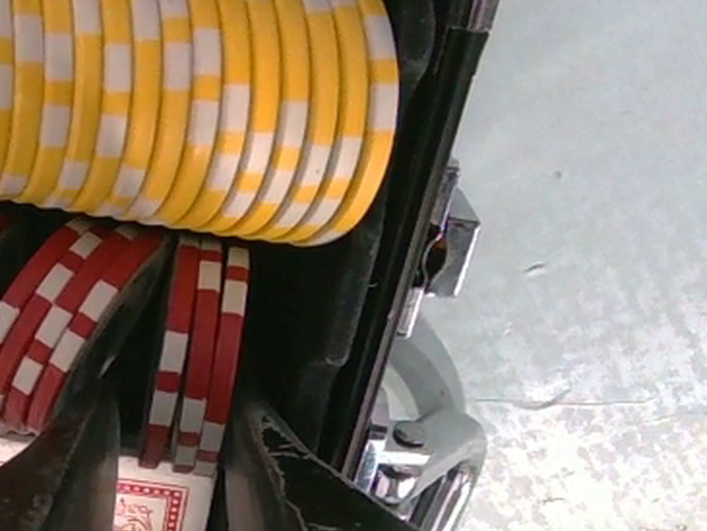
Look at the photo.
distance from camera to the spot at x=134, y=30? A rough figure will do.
10 centimetres
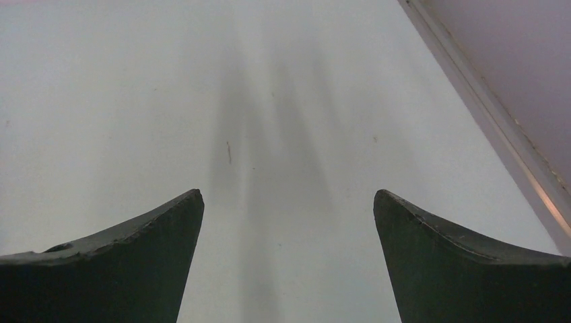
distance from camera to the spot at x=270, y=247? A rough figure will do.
23 centimetres
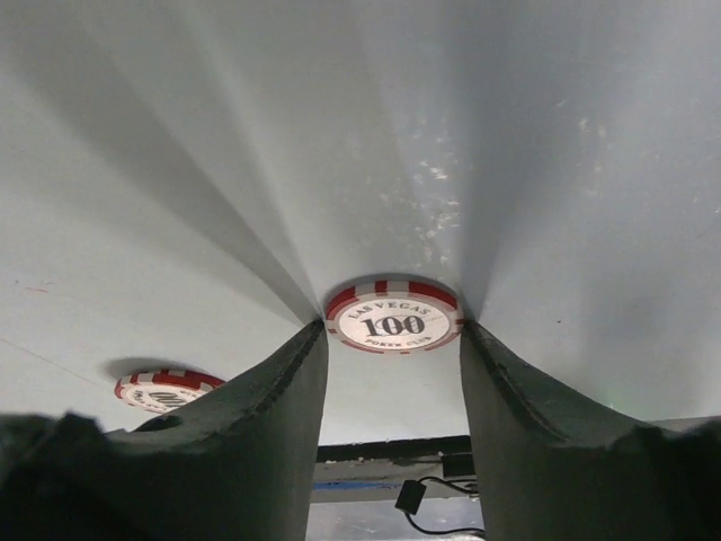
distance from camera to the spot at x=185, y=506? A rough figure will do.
6 centimetres
